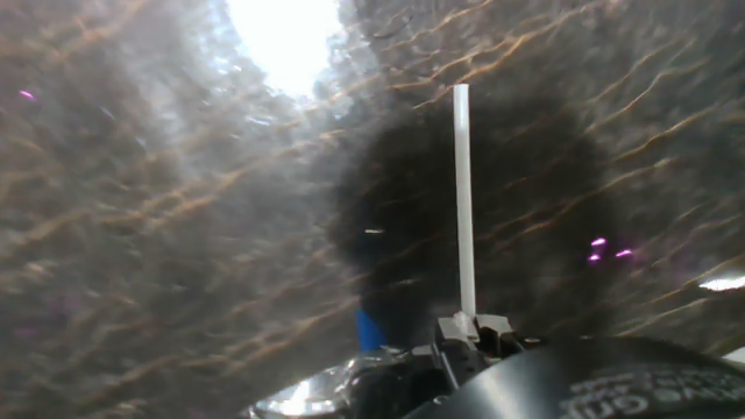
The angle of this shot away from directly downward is 15 deg.
